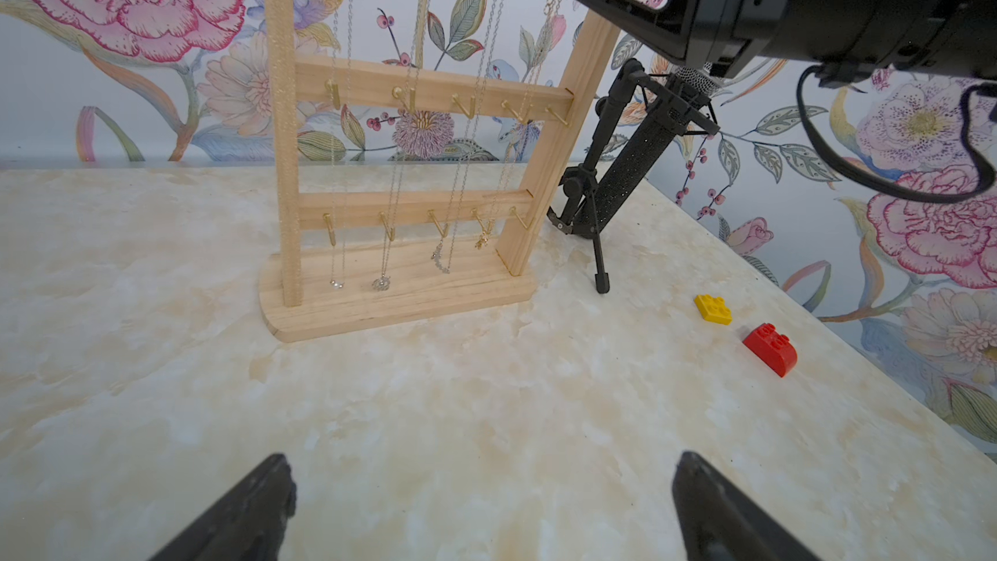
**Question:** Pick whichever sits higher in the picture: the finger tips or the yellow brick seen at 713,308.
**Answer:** the yellow brick seen at 713,308

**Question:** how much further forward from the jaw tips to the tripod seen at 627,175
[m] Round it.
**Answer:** roughly 0.39 m

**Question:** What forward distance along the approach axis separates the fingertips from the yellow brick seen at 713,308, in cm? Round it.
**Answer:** roughly 31 cm

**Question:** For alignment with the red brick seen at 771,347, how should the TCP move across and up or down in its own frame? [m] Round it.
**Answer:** right 0.31 m, down 0.18 m

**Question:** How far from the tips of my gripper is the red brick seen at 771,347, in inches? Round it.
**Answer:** roughly 18 in

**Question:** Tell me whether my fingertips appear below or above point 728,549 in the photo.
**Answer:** above

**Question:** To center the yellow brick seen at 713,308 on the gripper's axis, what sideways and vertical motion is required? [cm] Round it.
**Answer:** right 26 cm, down 17 cm

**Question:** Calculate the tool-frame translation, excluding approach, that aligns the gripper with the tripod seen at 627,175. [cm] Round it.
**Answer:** right 17 cm, down 4 cm

